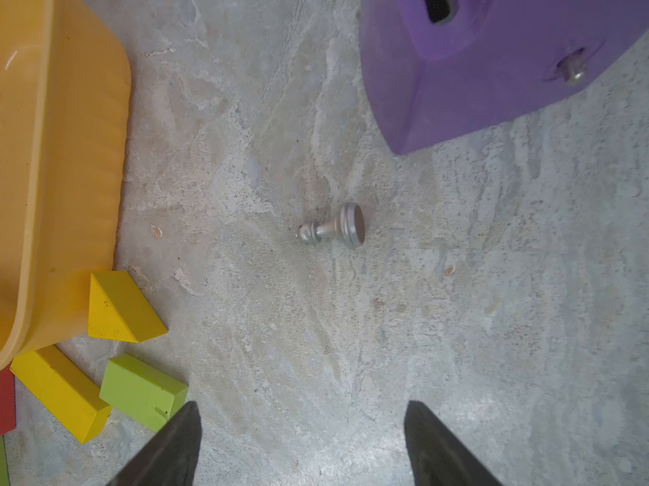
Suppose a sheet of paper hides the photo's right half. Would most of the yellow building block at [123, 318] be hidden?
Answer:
no
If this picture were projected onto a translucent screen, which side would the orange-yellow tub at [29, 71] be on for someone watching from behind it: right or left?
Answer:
right
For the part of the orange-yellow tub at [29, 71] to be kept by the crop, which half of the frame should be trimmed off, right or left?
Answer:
right
